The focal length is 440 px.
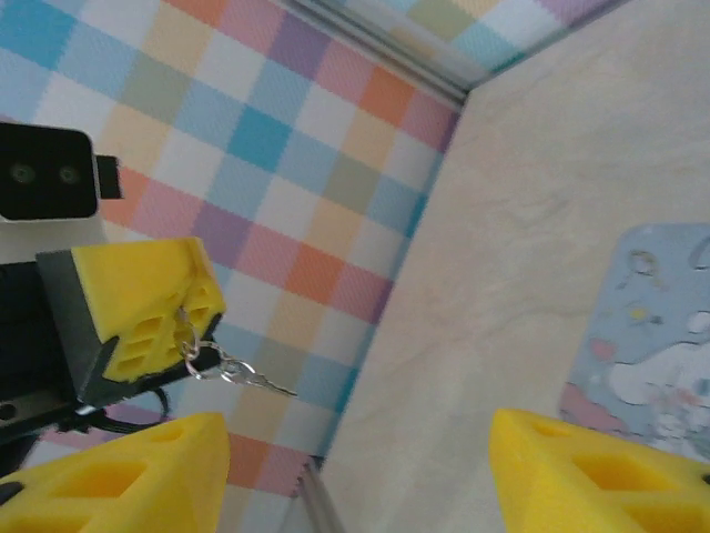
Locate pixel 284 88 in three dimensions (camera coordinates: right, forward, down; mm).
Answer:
(-111, 738, -305)

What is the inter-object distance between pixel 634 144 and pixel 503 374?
241 mm

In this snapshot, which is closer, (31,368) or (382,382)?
(31,368)

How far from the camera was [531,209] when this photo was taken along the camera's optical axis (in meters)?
0.48

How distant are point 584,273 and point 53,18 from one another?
0.78 m

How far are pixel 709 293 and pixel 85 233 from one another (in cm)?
30.4

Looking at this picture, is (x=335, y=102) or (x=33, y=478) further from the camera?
(x=335, y=102)

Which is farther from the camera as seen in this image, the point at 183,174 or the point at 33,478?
the point at 183,174

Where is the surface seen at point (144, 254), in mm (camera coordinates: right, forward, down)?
(-70, 147, -4)

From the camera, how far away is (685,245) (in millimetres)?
231

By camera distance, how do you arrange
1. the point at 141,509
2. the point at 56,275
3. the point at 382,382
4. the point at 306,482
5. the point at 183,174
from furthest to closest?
1. the point at 306,482
2. the point at 183,174
3. the point at 382,382
4. the point at 56,275
5. the point at 141,509

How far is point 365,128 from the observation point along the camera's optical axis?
78.7 cm

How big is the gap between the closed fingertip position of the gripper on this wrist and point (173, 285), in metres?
0.09

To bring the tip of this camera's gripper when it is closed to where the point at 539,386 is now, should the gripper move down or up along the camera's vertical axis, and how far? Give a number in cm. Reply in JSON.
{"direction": "down", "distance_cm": 6.9}

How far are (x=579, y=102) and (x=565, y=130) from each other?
0.03 metres

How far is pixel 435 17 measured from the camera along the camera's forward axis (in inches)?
26.40

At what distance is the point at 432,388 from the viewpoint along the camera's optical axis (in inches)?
20.62

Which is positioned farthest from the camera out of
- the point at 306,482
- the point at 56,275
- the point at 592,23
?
the point at 306,482

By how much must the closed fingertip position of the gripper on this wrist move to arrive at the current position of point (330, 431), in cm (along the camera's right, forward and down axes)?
(-3.8, 70.7, 26.5)

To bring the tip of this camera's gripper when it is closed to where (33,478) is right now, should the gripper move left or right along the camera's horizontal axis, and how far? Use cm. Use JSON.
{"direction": "left", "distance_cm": 5.0}

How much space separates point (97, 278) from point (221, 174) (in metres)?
0.60

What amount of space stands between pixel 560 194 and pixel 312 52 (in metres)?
0.51

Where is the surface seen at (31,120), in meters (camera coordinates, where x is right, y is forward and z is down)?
(-0.466, 0.632, -0.216)

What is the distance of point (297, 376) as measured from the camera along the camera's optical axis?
0.77 meters

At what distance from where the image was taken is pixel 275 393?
76.3cm

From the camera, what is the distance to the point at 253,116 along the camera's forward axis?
2.379 feet

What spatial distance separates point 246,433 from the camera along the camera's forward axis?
0.75 meters
